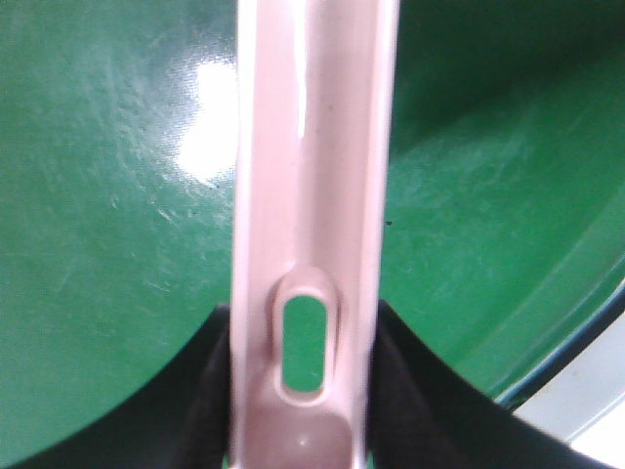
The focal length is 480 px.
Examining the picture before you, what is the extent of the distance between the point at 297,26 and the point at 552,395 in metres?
0.21

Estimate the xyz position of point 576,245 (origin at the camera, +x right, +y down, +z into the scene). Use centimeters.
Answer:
(11.7, 1.3, 20.4)

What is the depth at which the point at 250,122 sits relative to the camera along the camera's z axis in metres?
0.11

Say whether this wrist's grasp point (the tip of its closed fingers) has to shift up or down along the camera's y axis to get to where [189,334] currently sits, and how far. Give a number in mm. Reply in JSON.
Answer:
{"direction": "down", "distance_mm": 33}

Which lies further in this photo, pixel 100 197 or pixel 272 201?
pixel 100 197

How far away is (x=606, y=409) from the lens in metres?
0.21

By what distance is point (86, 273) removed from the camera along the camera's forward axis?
24.0cm

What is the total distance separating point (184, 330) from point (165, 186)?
0.08 metres

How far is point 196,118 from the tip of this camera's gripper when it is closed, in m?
0.11

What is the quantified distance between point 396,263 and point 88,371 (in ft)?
0.61

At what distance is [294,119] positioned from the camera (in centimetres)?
11.5

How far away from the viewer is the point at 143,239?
22.6 cm

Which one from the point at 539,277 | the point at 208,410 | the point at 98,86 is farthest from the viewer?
the point at 539,277

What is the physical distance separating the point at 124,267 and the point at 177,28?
11.7cm

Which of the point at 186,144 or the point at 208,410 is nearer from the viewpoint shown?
the point at 208,410

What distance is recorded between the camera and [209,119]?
7.62 inches

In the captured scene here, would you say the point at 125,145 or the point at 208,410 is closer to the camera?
the point at 208,410

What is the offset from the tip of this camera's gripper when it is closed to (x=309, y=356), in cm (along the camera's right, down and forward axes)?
(0.5, 4.0, 11.8)

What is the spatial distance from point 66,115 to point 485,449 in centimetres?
19.3

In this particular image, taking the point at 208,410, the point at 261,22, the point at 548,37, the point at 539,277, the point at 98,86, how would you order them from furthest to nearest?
the point at 539,277 → the point at 98,86 → the point at 548,37 → the point at 261,22 → the point at 208,410

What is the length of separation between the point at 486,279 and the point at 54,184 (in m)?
0.20

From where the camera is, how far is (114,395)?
28.4cm

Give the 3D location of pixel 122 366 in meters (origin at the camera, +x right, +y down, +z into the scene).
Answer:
(-0.099, 0.085, 0.270)

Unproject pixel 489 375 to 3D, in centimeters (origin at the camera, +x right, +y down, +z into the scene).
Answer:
(9.7, 8.2, 24.7)

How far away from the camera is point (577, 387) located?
0.727 ft

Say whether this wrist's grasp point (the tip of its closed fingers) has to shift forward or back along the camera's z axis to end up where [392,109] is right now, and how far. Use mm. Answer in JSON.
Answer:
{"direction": "forward", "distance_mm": 65}

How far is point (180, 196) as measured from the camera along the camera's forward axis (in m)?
0.21
